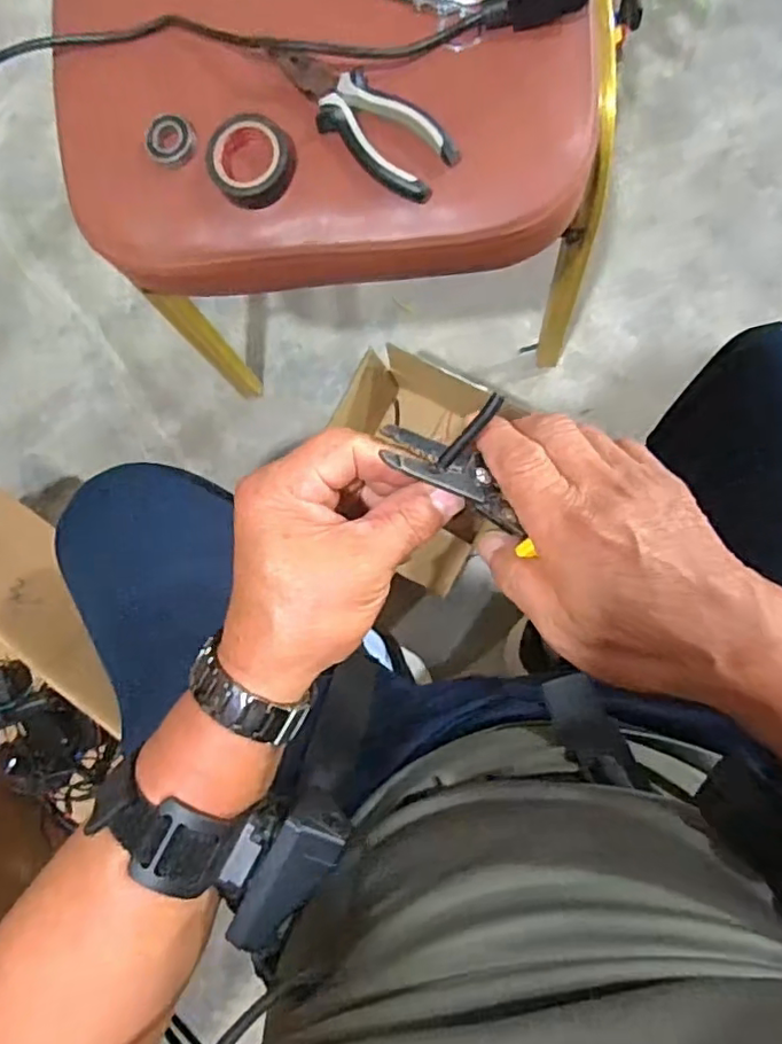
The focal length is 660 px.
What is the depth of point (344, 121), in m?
0.424
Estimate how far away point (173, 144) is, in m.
0.445
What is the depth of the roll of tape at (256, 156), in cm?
44.2
